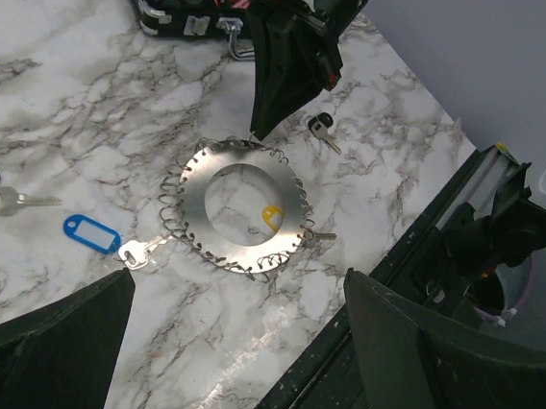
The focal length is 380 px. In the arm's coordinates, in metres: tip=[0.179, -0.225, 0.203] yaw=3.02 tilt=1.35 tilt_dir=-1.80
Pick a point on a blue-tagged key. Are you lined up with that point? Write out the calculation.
Blue-tagged key: pixel (81, 228)
Where the gripper would land, going straight down: (144, 348)
Offset right in the picture ≈ -0.066 m
Offset up in the picture ≈ 0.092 m
Picture right, in the arm's axes = (cos(yaw), sin(yaw)) = (cos(3.02), sin(3.02)) = (-0.993, 0.121)
Picture up, in the arm's axes = (-sin(yaw), cos(yaw)) = (-0.121, -0.993)
Move = offset right · picture right + offset up · picture up = -0.066 · (-0.993, 0.121) + 0.092 · (-0.121, -0.993) = (0.054, -0.099) m
Target = tip + move = (0.179, -0.225) + (0.054, -0.099) = (0.233, -0.324) m
Distance to move = √(0.054² + (-0.099)²) = 0.113 m
Lined up (within 0.02 m)? 0.113 ≥ 0.02, so no
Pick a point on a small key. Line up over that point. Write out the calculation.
Small key: pixel (315, 125)
Where the gripper would land, going straight down: (144, 348)
Offset right in the picture ≈ 0.181 m
Offset up in the picture ≈ 0.293 m
Picture right, in the arm's axes = (cos(yaw), sin(yaw)) = (cos(3.02), sin(3.02)) = (-0.993, 0.121)
Picture up, in the arm's axes = (-sin(yaw), cos(yaw)) = (-0.121, -0.993)
Move = offset right · picture right + offset up · picture up = 0.181 · (-0.993, 0.121) + 0.293 · (-0.121, -0.993) = (-0.215, -0.269) m
Target = tip + move = (0.179, -0.225) + (-0.215, -0.269) = (-0.036, -0.494) m
Distance to move = √((-0.215)² + (-0.269)²) = 0.344 m
Already lined up (within 0.02 m)? 0.344 ≥ 0.02, so no
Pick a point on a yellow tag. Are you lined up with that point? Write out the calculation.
Yellow tag: pixel (271, 211)
Where the gripper would land, going straight down: (144, 348)
Offset right in the picture ≈ 0.116 m
Offset up in the picture ≈ 0.152 m
Picture right, in the arm's axes = (cos(yaw), sin(yaw)) = (cos(3.02), sin(3.02)) = (-0.993, 0.121)
Picture up, in the arm's axes = (-sin(yaw), cos(yaw)) = (-0.121, -0.993)
Move = offset right · picture right + offset up · picture up = 0.116 · (-0.993, 0.121) + 0.152 · (-0.121, -0.993) = (-0.134, -0.137) m
Target = tip + move = (0.179, -0.225) + (-0.134, -0.137) = (0.045, -0.362) m
Distance to move = √((-0.134)² + (-0.137)²) = 0.192 m
Lined up (within 0.02 m)? 0.192 ≥ 0.02, so no
